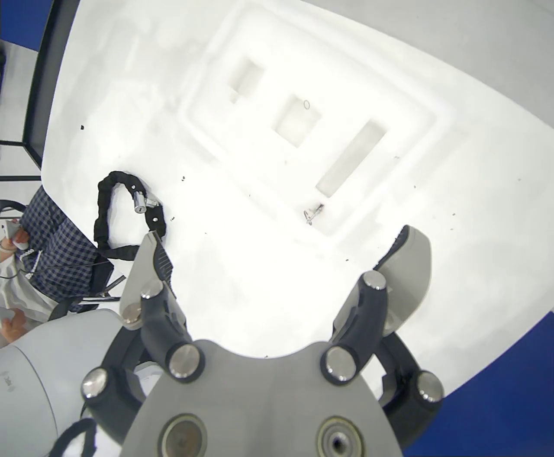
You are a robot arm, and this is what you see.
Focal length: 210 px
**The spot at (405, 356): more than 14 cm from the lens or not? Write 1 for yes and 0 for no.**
0

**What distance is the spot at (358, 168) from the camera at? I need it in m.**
approximately 0.247 m

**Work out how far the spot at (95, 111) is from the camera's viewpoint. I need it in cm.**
approximately 43.0 cm

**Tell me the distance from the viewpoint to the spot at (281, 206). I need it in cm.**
approximately 31.8 cm

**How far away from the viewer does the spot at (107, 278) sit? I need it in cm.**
approximately 79.4 cm

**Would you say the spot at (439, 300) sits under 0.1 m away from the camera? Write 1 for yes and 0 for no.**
0

